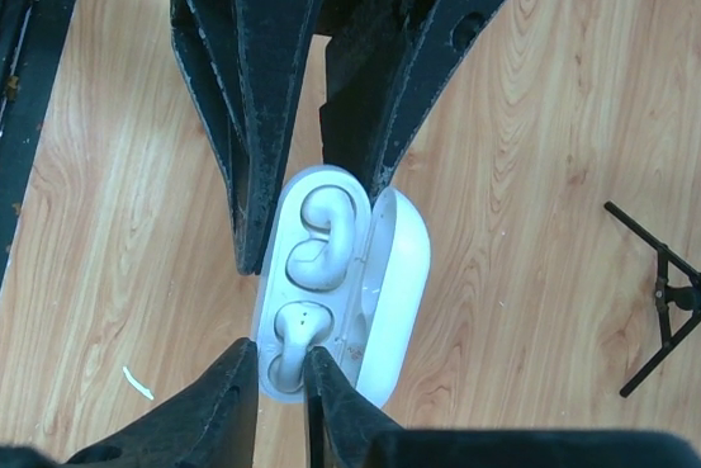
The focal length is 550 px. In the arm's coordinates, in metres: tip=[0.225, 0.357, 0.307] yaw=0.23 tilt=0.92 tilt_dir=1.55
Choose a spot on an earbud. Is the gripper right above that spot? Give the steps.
Earbud: pixel (320, 259)
Where the gripper would land: (279, 354)
Error right in the picture ≈ 0.008 m
Error up in the picture ≈ 0.025 m
Picture right, in the arm's axes = (cos(yaw), sin(yaw)) = (cos(0.23), sin(0.23)) = (0.974, 0.228)
Picture up, in the arm's axes = (-sin(yaw), cos(yaw)) = (-0.228, 0.974)
Move = error right × picture right + error up × picture up = 0.008 × (0.974, 0.228) + 0.025 × (-0.228, 0.974) = (0.002, 0.026) m
New position = tip + move = (0.225, 0.357) + (0.002, 0.026) = (0.227, 0.383) m
Length of the move = √(0.002² + 0.026²) = 0.026 m
Lined up (within 0.02 m)? 0.026 ≥ 0.02, so no
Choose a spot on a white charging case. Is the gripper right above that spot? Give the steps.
White charging case: pixel (372, 303)
Where the gripper would land: (279, 354)
Error right in the picture ≈ 0.018 m
Error up in the picture ≈ 0.013 m
Picture right, in the arm's axes = (cos(yaw), sin(yaw)) = (cos(0.23), sin(0.23)) = (0.974, 0.228)
Picture up, in the arm's axes = (-sin(yaw), cos(yaw)) = (-0.228, 0.974)
Move = error right × picture right + error up × picture up = 0.018 × (0.974, 0.228) + 0.013 × (-0.228, 0.974) = (0.015, 0.017) m
New position = tip + move = (0.225, 0.357) + (0.015, 0.017) = (0.240, 0.374) m
Length of the move = √(0.015² + 0.017²) = 0.023 m
Lined up (within 0.02 m)? 0.023 ≥ 0.02, so no
